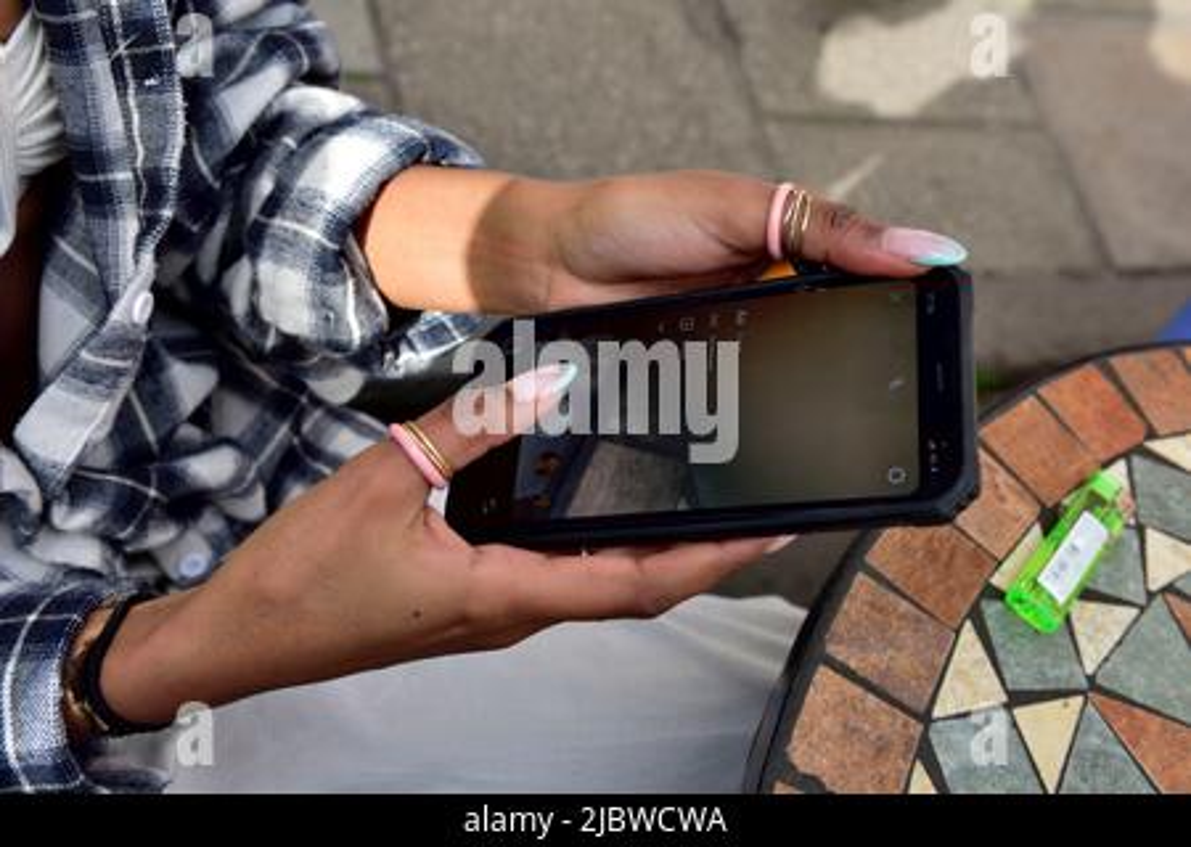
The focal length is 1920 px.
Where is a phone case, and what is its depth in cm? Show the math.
Pixel: (776, 514)
Opposite edges: (475, 541), (972, 419)
Size in the image = √((972 - 475)² + (541 - 419)²) = 512 px
Actual size ≈ 14.9 cm
Distance = focal length × actual size / size in the image = 1920 × 14.9 / 512 = 55.9 cm
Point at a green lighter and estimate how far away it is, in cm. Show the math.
Pixel: (1070, 554)
Opposite edges: (1028, 623), (1118, 480)
Size in the image = √((1118 - 1028)² + (623 - 480)²) = 169 px
Actual size ≈ 5.8 cm
Distance = focal length × actual size / size in the image = 1920 × 5.8 / 169 = 65.9 cm
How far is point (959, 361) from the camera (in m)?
0.558
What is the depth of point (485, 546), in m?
0.580
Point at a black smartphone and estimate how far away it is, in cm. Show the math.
Pixel: (755, 377)
Opposite edges: (453, 483), (972, 371)
Size in the image = √((972 - 453)² + (483 - 371)²) = 531 px
Actual size ≈ 16.1 cm
Distance = focal length × actual size / size in the image = 1920 × 16.1 / 531 = 58.2 cm
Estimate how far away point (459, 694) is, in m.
0.683
